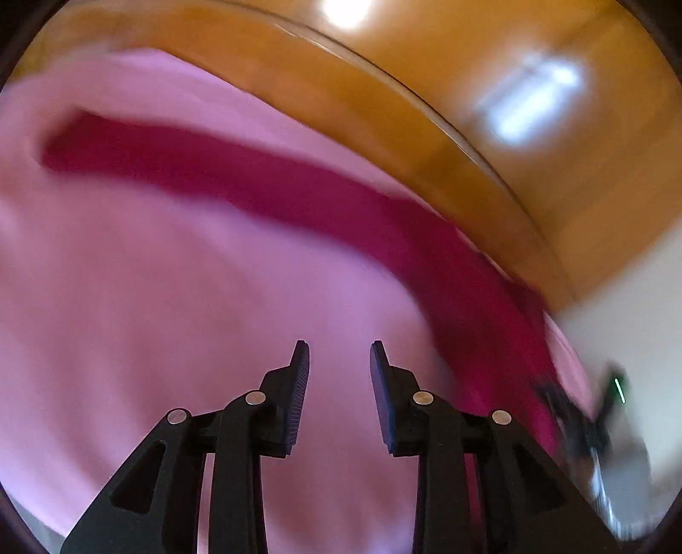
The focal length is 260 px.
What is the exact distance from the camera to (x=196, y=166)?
195 millimetres

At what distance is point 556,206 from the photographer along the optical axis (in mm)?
530

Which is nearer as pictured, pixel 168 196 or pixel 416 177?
pixel 168 196

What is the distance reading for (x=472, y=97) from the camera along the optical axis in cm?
36.1

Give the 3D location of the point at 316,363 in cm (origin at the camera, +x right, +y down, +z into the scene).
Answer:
(-1.8, 5.4, 17.0)

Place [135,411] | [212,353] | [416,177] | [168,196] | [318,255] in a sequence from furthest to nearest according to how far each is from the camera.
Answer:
[416,177] → [318,255] → [168,196] → [212,353] → [135,411]

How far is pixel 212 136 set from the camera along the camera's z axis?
231 millimetres

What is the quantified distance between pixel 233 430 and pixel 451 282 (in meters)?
0.33

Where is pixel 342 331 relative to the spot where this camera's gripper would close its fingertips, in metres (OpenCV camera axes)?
(0.001, 0.002, 0.065)

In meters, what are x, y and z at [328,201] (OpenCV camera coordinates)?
(-0.015, -0.090, 0.282)

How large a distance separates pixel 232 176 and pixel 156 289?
0.14 m

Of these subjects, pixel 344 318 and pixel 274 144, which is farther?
pixel 274 144

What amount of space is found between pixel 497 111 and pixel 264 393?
58.8 cm

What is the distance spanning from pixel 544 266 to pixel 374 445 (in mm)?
909

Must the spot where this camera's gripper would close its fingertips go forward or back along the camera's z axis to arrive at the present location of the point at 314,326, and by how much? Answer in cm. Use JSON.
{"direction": "forward", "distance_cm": 5.3}

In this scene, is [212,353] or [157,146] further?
[157,146]

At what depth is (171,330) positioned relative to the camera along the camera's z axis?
124mm

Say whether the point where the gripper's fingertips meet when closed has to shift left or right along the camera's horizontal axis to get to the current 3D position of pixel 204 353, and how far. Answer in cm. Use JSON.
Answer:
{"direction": "left", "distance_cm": 7.8}

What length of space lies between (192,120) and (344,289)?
0.866 feet

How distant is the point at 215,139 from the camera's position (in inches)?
9.09

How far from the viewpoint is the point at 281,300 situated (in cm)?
17.9

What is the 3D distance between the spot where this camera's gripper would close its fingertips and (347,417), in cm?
6.5

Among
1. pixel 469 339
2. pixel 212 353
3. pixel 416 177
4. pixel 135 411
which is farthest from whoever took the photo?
pixel 416 177

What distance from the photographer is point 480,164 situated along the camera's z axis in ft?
1.57

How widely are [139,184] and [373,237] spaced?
0.24 metres

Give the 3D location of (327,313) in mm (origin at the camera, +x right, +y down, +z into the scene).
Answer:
(-11, 23, 196)

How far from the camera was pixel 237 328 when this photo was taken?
0.495 feet
